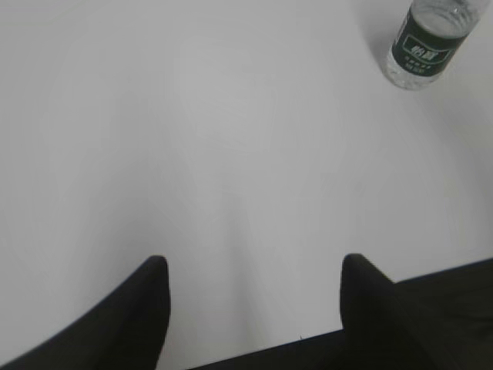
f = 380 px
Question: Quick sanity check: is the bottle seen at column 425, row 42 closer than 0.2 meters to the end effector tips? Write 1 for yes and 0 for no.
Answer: 0

